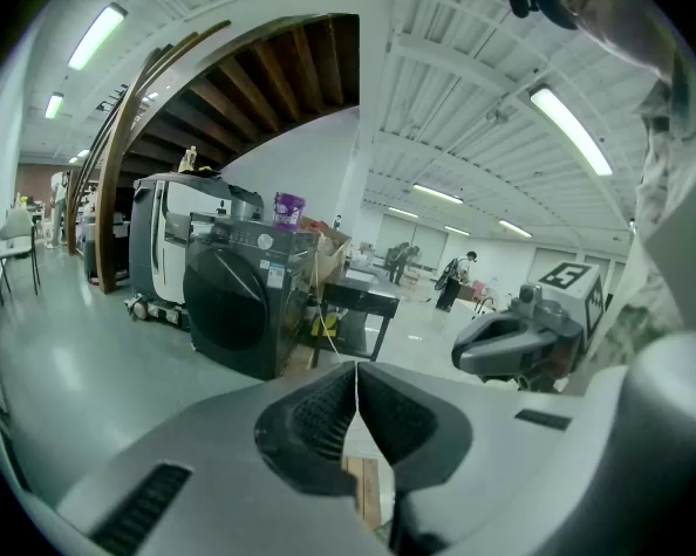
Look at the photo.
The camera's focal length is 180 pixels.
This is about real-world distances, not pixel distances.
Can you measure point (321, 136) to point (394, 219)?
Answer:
2.90 m
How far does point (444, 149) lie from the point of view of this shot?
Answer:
2.34 m
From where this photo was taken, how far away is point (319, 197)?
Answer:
2.05 m
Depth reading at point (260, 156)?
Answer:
1.94 m
